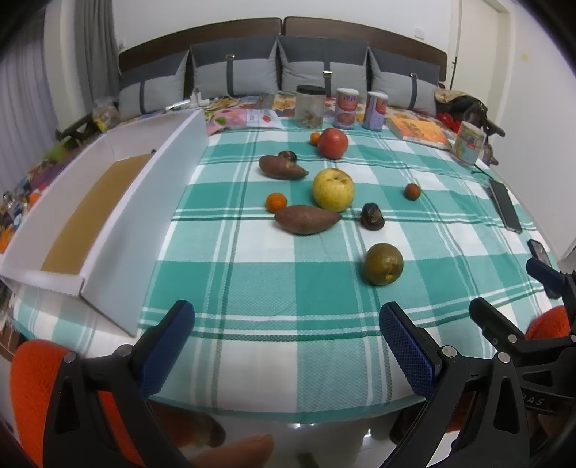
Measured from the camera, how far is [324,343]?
205 mm

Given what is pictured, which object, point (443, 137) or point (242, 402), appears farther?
point (443, 137)

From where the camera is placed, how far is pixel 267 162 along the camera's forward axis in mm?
386

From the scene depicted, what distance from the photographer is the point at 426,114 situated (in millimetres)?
1195

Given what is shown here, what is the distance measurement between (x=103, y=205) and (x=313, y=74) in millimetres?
1299

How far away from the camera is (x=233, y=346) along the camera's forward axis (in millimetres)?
201

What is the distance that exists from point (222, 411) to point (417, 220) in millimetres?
382

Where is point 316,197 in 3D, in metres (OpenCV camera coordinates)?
(0.042, -0.054, 0.333)

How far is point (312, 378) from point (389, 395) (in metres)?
0.081

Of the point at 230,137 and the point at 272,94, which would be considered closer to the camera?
the point at 230,137

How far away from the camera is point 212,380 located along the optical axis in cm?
17.6

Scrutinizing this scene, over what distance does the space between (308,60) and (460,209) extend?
1.235 meters

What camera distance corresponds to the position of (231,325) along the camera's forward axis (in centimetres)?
21.7

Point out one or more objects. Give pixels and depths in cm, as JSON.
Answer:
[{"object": "white box", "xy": [117, 230], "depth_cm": 18.3}]

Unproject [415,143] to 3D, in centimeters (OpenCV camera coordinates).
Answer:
(38.8, -27.6, 56.9)

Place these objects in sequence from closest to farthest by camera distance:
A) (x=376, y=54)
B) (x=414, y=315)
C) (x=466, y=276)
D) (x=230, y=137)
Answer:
(x=414, y=315)
(x=466, y=276)
(x=230, y=137)
(x=376, y=54)

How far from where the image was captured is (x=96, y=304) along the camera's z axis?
0.141 meters

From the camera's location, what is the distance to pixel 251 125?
0.560m
